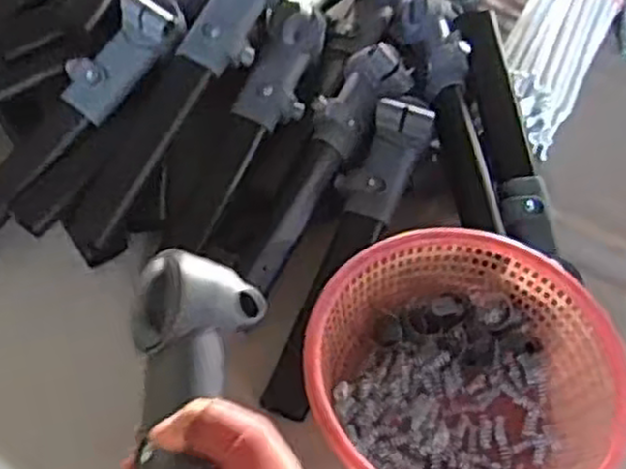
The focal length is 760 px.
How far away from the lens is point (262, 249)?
81.0cm

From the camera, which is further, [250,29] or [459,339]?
[250,29]

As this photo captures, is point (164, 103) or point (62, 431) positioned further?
point (164, 103)

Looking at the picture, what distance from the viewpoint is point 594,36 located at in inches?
42.13

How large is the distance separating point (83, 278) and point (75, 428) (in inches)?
6.33

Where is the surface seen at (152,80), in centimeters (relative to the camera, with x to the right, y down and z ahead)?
(-17.8, -16.9, 85.7)

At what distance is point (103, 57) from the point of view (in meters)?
0.861

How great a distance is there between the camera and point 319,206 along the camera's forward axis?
86.4 centimetres

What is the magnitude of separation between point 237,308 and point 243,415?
0.080 m

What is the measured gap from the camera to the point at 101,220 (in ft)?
2.720

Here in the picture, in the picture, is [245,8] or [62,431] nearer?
[62,431]

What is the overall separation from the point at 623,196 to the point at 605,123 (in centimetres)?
9.4

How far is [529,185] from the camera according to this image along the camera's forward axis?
0.859 meters

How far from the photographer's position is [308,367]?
2.272 feet

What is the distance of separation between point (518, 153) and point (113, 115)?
46.1 cm

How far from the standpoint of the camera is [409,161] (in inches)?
34.07

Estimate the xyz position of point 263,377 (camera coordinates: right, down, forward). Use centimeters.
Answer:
(-5.1, 14.8, 77.3)

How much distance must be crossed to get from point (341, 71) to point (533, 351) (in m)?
0.403

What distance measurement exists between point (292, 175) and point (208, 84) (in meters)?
0.137

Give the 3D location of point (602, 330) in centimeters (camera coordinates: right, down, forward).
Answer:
(28.4, 9.5, 74.2)

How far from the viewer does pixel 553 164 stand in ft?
3.210
